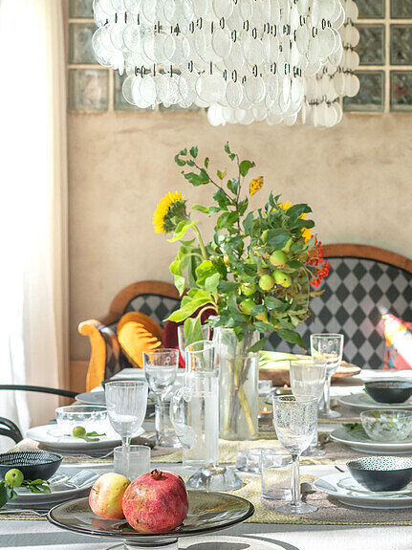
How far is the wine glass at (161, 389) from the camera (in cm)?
213.3
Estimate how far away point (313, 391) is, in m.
2.018
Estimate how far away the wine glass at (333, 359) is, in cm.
259.4
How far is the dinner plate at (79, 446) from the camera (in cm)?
226.6
